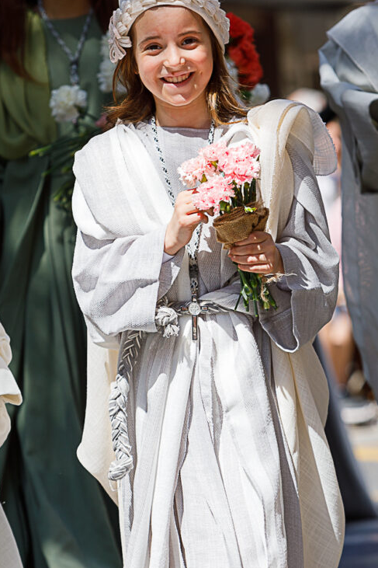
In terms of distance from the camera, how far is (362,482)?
51.9ft

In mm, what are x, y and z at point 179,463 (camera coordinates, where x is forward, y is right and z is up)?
(7674, -26, -496)

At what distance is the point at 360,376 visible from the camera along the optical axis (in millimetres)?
25881

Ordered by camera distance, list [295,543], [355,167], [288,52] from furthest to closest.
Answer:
[288,52] → [355,167] → [295,543]

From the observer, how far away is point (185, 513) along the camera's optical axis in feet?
24.9

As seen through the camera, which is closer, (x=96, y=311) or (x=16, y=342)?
(x=96, y=311)

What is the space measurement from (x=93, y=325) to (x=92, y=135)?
2425mm

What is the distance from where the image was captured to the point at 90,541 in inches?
396

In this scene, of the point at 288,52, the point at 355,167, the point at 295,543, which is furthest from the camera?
the point at 288,52

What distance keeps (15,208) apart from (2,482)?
1.06 metres

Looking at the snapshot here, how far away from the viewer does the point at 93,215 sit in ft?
26.3

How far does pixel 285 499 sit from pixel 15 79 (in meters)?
3.24

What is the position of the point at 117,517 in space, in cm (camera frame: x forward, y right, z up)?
(1019, -26, -86)

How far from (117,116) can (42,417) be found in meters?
2.12

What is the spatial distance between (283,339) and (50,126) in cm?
293

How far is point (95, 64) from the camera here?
10605 mm

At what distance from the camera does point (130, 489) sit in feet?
25.7

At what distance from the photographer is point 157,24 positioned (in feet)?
26.2

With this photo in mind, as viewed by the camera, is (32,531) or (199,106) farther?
(32,531)

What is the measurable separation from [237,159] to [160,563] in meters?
1.12

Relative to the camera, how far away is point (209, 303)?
784 cm

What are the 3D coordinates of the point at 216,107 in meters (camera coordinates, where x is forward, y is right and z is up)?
(8.21, 0.08, 0.52)

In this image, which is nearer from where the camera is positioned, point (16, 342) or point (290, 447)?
point (290, 447)
